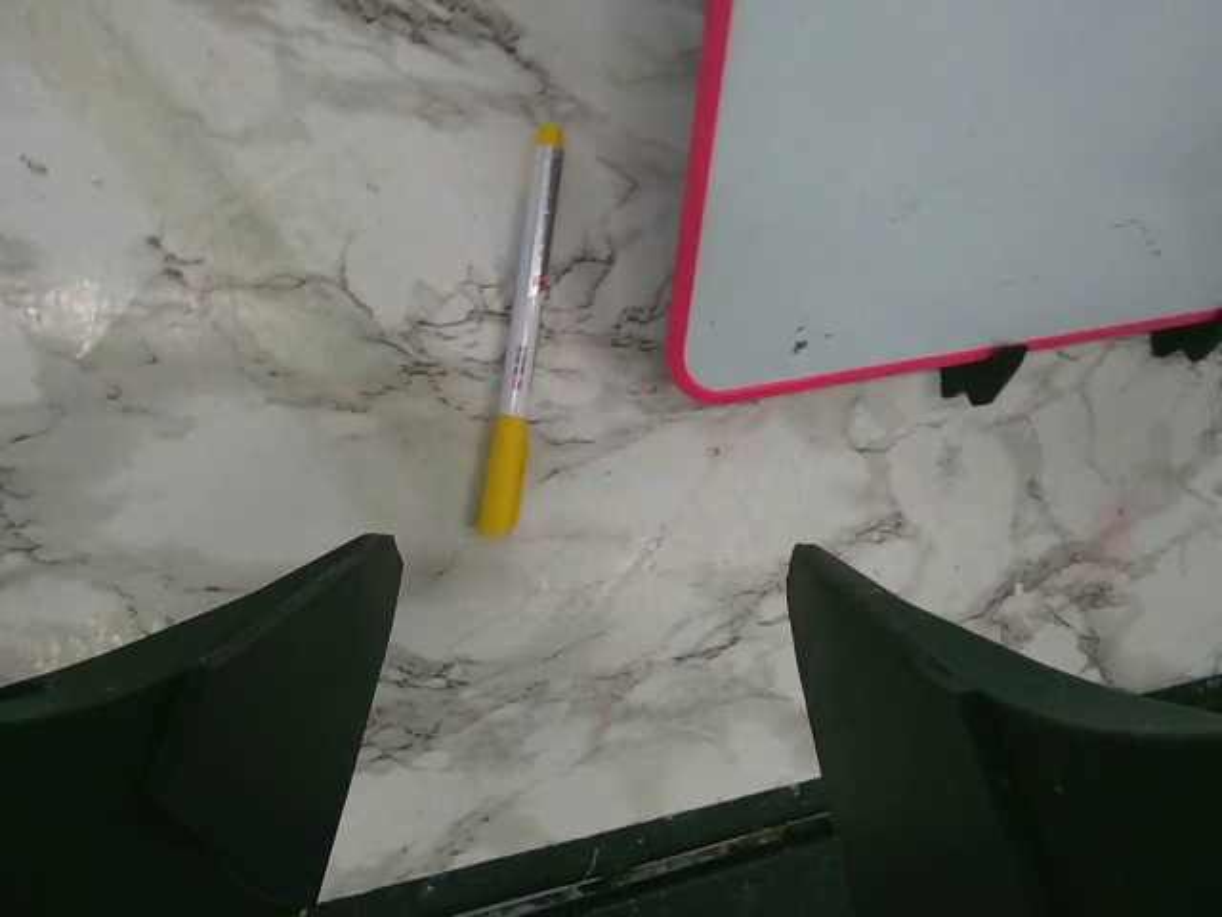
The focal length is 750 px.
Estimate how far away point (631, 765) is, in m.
0.298
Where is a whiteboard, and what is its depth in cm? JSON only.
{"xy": [940, 182], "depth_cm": 25.1}
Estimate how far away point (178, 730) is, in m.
0.078
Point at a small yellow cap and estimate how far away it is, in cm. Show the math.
Position in the image: (510, 444)
Endpoints: (496, 535), (514, 418)
Size in the image = sqrt((514 - 496)**2 + (535 - 418)**2) = 118 px
True size ~ 4.1 cm
Distance = focal length * true size / size in the image = 750 * 4.1 / 118 = 26.1 cm
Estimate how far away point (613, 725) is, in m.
0.293
